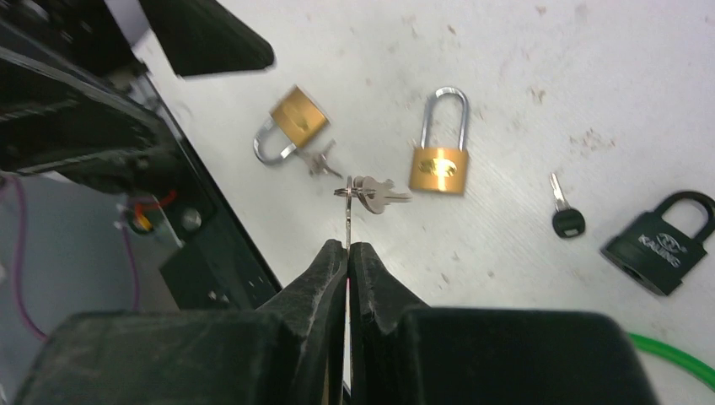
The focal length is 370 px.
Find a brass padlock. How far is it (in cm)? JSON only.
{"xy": [440, 169], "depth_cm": 37.8}
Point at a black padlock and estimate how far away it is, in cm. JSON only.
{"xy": [658, 251], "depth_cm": 29.5}
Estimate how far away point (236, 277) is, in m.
0.465
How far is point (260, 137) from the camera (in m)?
0.484
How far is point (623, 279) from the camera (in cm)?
32.1
